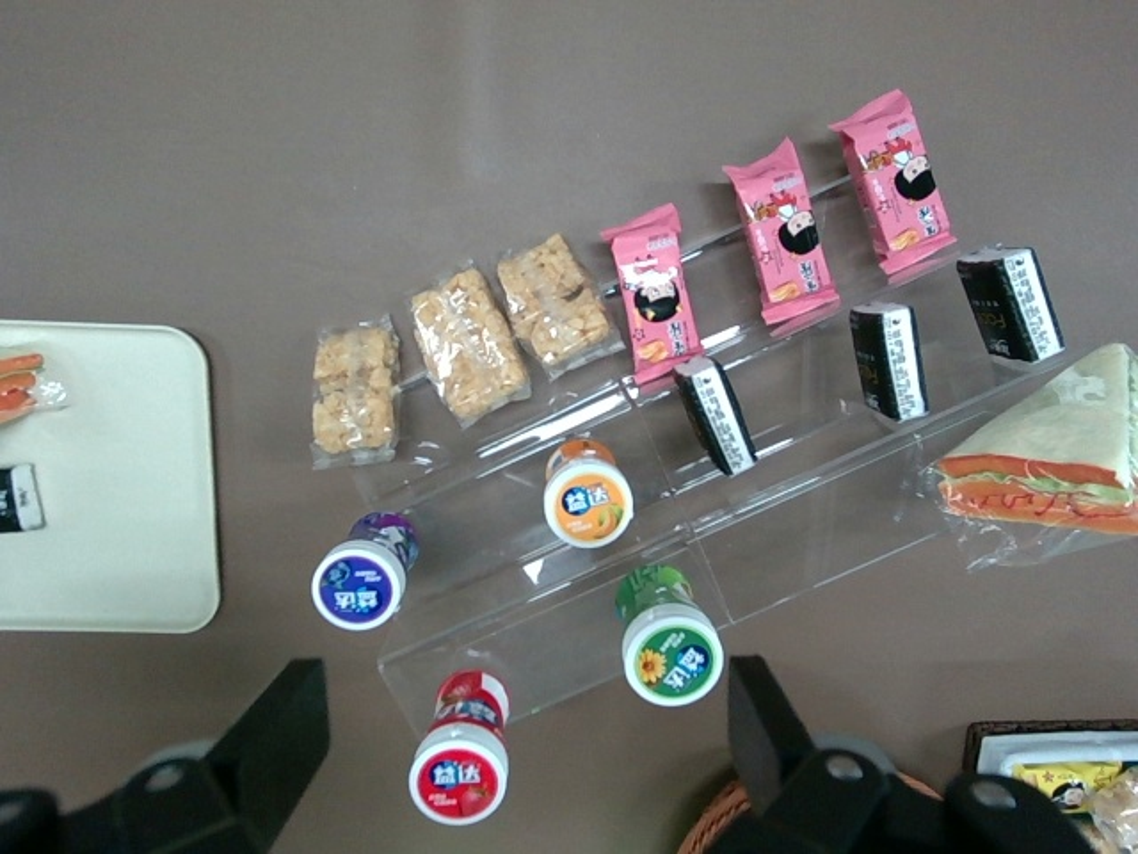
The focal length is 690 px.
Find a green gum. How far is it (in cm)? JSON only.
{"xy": [669, 646], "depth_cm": 37.3}
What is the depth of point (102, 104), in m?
0.53
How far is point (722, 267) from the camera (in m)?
0.57
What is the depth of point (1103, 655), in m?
0.64
